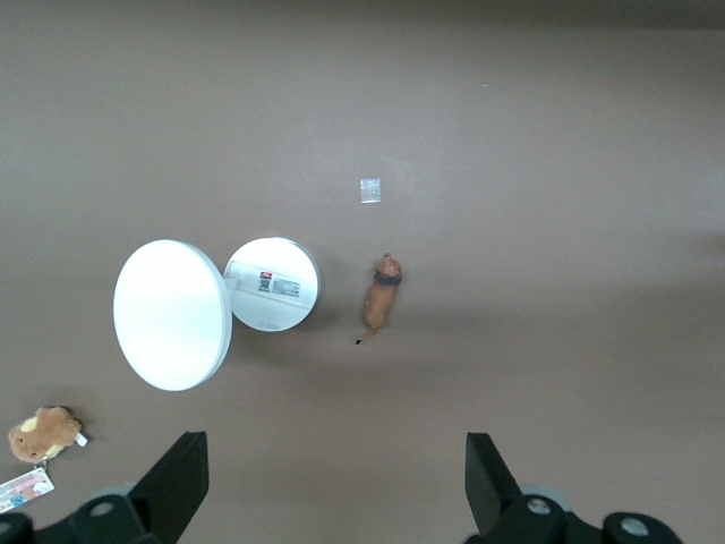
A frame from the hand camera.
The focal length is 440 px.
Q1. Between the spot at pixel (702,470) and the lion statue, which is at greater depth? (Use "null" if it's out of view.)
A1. The spot at pixel (702,470)

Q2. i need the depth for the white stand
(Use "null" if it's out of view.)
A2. About 54.9cm

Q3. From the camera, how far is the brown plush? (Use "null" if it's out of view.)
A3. About 57.3cm

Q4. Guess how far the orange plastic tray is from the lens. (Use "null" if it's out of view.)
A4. null

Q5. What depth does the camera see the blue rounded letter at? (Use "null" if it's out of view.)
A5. null

